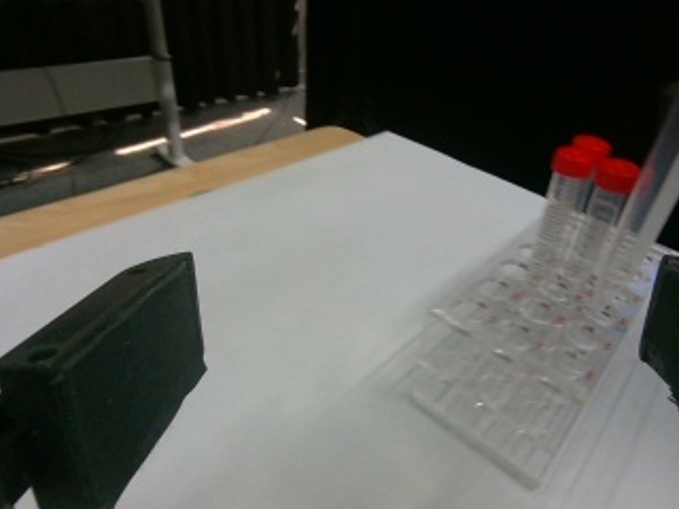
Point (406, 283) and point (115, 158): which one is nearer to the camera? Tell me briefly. Between point (406, 283) and point (115, 158), the lens is nearest to point (406, 283).
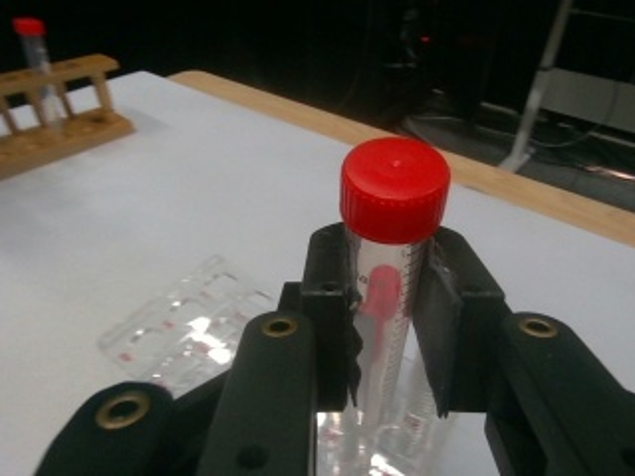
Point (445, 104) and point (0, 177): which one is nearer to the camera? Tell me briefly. Between point (445, 104) and point (0, 177), the lens is nearest to point (0, 177).
